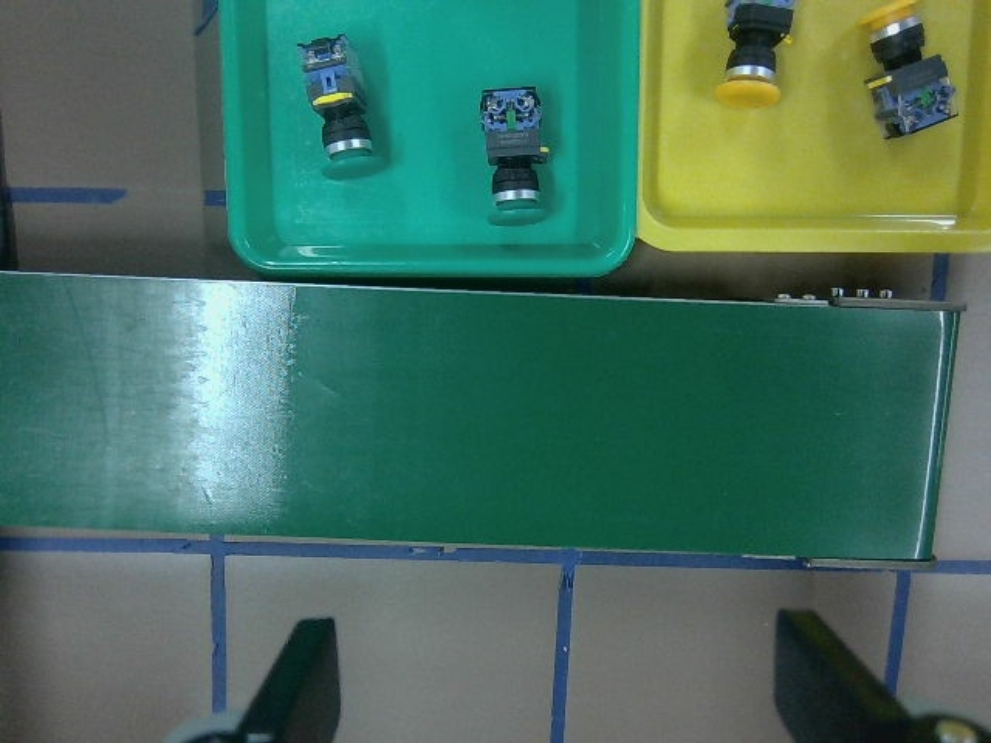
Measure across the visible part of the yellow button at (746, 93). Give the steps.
Real size ≈ 3.7 cm
Edge pixels: (716, 93), (779, 93)
Apparent size = 779 − 716 = 63 px
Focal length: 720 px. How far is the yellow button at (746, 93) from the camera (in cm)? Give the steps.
Depth = focal length × real size ÷ apparent size = 720 × 3.7 ÷ 63 = 42.3 cm
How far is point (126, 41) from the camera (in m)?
0.457
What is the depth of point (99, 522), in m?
0.429
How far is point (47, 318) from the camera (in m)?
0.404
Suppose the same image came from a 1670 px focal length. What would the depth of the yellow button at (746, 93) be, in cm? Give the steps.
Depth = focal length × real size ÷ apparent size = 1670 × 3.7 ÷ 63 = 98.1 cm
